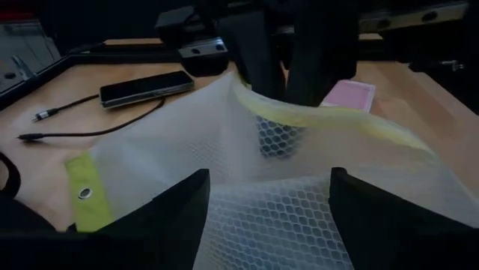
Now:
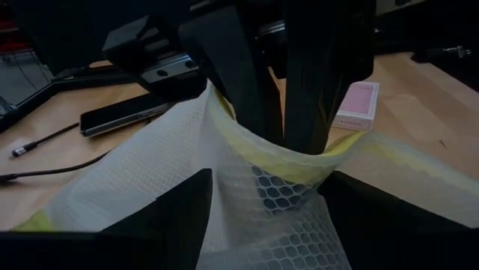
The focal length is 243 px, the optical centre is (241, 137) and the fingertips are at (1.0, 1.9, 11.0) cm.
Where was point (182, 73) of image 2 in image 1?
[212, 53]
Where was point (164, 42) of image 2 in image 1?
[200, 26]
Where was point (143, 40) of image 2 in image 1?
[188, 23]
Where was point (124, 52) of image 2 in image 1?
[170, 31]
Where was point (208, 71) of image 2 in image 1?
[235, 56]
